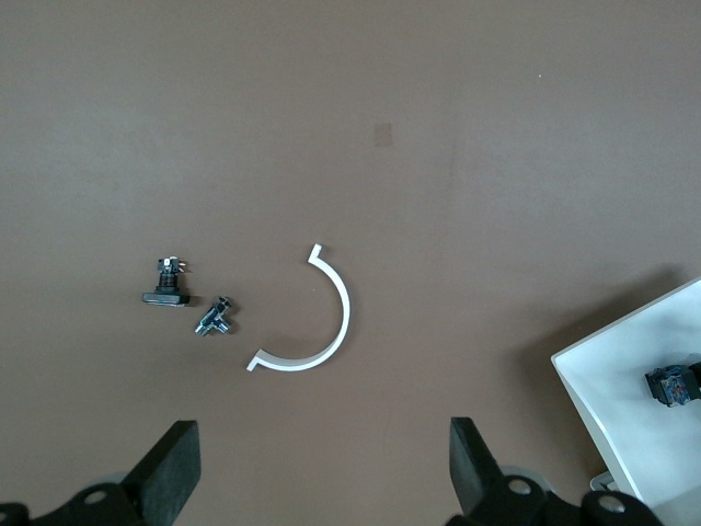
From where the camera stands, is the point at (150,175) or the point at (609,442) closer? point at (609,442)
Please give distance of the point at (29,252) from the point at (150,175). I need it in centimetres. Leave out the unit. 20.1
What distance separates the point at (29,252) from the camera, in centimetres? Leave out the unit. 57.2
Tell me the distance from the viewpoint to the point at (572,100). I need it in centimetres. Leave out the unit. 54.0
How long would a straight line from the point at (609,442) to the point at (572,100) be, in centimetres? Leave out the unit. 41.8
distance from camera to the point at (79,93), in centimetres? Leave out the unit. 54.7
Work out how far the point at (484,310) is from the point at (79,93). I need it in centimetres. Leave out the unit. 60.6
